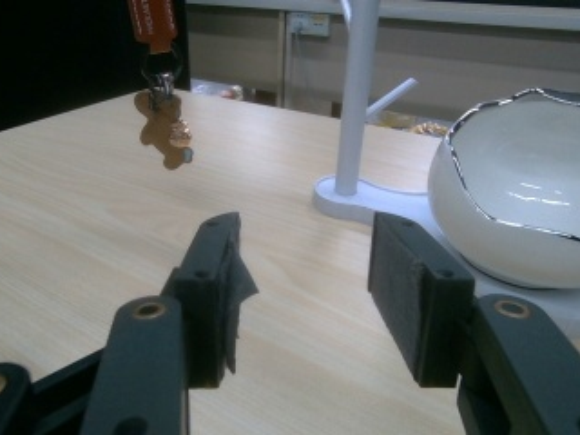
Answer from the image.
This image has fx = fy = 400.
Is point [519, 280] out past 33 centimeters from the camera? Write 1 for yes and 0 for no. 0
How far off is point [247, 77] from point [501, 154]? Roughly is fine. 178 centimeters
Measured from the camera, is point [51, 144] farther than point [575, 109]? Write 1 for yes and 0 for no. 1
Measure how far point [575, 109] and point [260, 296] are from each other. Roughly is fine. 24 centimeters
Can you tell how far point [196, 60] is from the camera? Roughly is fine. 202 centimeters
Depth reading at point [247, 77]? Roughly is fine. 192 centimeters
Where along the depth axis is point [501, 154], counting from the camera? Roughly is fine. 29 centimeters
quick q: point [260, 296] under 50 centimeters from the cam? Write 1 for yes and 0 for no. 1
